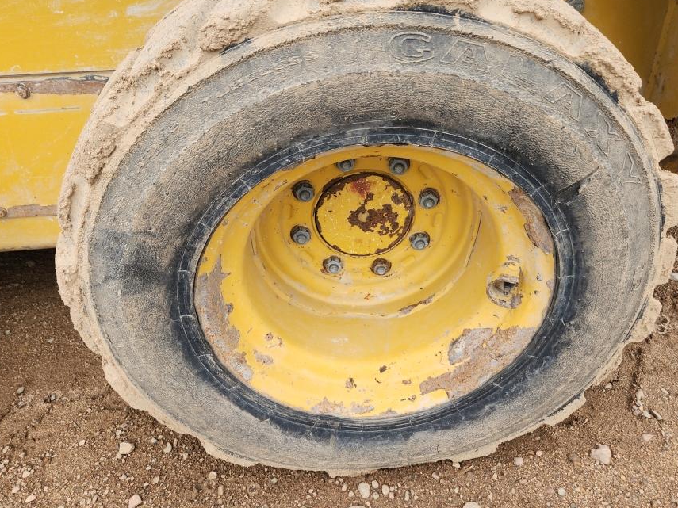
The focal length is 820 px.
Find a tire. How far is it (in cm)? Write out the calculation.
Position in the image: (334, 93)
Opposite edges: (61, 219), (665, 137)
Apparent size = √((665 - 61)² + (219 - 137)²) = 610 px
Actual size ≈ 78.0 cm
Depth = focal length · actual size / apparent size = 820 · 78.0 / 610 = 104.9 cm
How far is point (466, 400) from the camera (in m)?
1.233
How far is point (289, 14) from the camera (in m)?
1.001
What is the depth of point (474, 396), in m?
1.231
